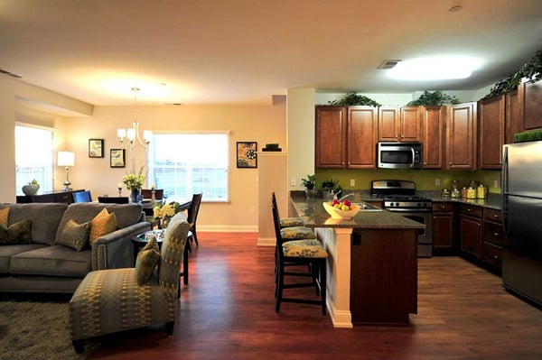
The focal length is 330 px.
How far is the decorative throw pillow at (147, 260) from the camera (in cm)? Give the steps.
Opposite edges: (154, 236), (139, 285)
True size: about 39.9 cm
Size in the image = sqrt((154 - 139)^2 + (285 - 236)^2) = 51 px
Distance from the camera = focal length * true size / size in the image = 330 * 39.9 / 51 = 258.2 cm
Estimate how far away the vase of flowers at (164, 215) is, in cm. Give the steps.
Opposite edges: (165, 202), (165, 227)
True size: about 26.5 cm
Size in the image = 227 - 202 = 25 px
Distance from the camera = focal length * true size / size in the image = 330 * 26.5 / 25 = 349.8 cm
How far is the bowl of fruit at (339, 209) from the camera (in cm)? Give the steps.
Opposite edges: (324, 208), (360, 208)
True size: about 31.6 cm
Size in the image = 360 - 324 = 36 px
Distance from the camera = focal length * true size / size in the image = 330 * 31.6 / 36 = 289.7 cm
